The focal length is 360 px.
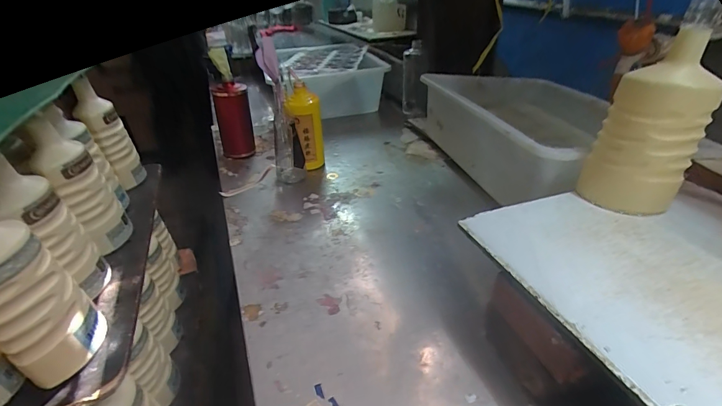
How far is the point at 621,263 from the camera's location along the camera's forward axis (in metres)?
0.406

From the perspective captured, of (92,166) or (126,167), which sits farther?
(126,167)

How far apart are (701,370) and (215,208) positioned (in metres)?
1.458

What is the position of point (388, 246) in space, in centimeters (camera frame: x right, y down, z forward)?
(4.9, 7.7, 63.6)

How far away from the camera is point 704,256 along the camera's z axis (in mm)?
417

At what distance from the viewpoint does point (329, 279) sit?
0.569m

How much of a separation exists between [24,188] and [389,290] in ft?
1.564

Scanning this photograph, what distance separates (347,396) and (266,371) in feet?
0.342

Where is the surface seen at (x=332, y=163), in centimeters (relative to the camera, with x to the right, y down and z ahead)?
(-7.1, -9.7, 88.1)

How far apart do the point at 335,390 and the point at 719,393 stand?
344mm

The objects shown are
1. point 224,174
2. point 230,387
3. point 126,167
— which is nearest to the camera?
point 126,167

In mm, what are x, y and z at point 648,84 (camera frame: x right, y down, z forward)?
(333, -137, 416)

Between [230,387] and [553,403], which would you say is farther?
[230,387]

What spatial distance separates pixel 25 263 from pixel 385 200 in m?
0.557

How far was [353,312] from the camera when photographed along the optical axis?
51.2cm

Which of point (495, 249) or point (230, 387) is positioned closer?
point (495, 249)

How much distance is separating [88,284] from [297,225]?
0.324 meters

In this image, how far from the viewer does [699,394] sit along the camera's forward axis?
0.282 m

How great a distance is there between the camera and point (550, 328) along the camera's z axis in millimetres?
357

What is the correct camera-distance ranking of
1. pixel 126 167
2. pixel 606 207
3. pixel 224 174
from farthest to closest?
pixel 224 174 > pixel 126 167 > pixel 606 207

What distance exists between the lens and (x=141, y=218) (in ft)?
2.112

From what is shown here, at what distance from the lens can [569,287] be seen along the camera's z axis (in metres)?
0.378

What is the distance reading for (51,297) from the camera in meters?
0.377
